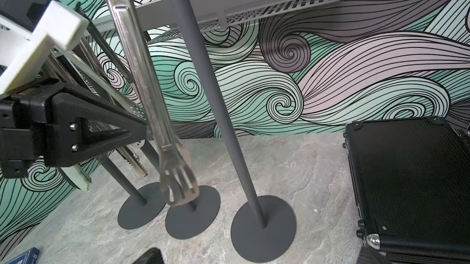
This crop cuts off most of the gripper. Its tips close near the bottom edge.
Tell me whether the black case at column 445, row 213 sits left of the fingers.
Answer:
no
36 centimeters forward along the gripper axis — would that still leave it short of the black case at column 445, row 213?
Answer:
no
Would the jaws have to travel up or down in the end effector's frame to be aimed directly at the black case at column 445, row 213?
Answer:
down
